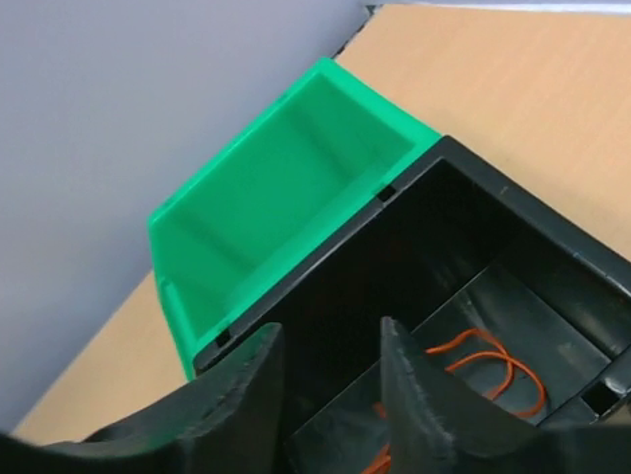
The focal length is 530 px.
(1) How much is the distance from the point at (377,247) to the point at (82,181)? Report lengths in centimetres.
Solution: 31.0 cm
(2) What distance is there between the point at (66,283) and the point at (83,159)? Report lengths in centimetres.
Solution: 10.7 cm
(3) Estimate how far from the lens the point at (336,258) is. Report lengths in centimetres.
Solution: 21.2 cm
